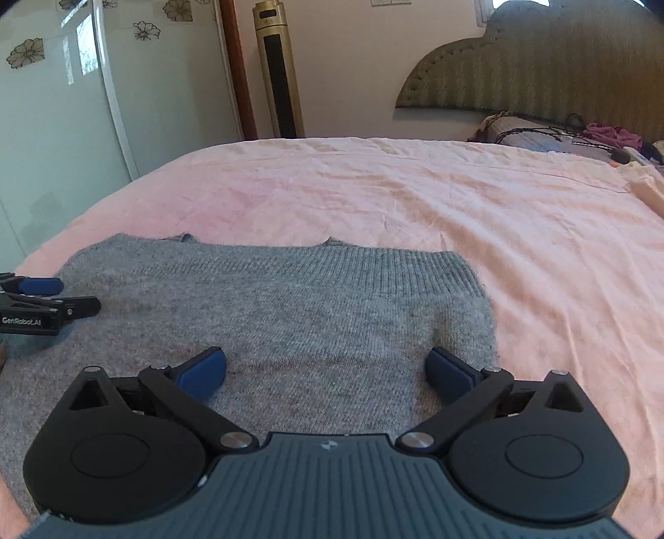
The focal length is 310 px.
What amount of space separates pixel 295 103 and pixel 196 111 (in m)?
0.430

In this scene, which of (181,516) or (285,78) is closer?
(181,516)

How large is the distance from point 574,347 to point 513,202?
0.198m

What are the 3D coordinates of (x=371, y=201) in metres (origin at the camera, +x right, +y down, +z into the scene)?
(0.044, -0.081, 0.317)

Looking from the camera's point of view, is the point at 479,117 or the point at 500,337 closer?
the point at 500,337

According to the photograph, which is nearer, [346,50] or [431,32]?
[431,32]

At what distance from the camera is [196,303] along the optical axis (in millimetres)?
187

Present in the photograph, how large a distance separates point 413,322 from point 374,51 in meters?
1.334

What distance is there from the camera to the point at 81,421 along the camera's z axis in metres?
0.047

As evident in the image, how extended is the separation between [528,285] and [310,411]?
0.166m

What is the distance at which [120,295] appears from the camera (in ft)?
0.660

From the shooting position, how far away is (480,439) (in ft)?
0.174

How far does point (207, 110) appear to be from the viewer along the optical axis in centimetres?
116.5

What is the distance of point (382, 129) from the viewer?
4.097ft

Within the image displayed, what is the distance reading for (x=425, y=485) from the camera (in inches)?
1.73

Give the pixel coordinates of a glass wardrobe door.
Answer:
(54, 125)

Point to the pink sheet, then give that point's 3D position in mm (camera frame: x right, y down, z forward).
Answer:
(457, 199), at (134, -83, 298)

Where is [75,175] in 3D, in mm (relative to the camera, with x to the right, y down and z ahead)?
(-733, -299, 635)

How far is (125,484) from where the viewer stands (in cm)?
3.7
